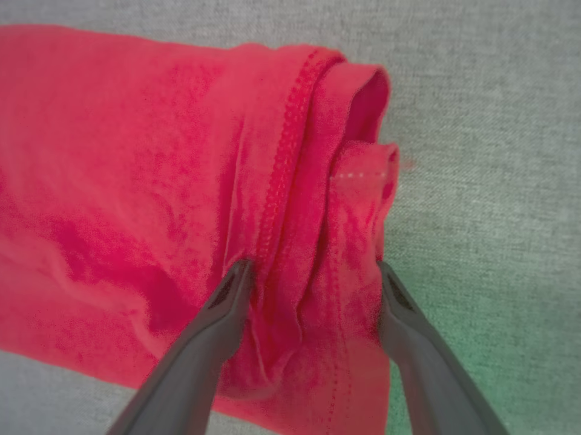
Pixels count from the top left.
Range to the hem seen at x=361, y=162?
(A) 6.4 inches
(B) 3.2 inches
B
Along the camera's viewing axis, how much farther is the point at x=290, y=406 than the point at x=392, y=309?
0.9 inches.
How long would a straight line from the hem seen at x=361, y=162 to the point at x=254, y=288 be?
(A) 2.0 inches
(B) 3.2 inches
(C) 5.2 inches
A
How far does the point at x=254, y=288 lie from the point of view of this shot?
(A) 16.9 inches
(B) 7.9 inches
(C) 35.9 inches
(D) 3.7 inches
D
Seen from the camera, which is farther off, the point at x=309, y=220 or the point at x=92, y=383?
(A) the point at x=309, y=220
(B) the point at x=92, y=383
B
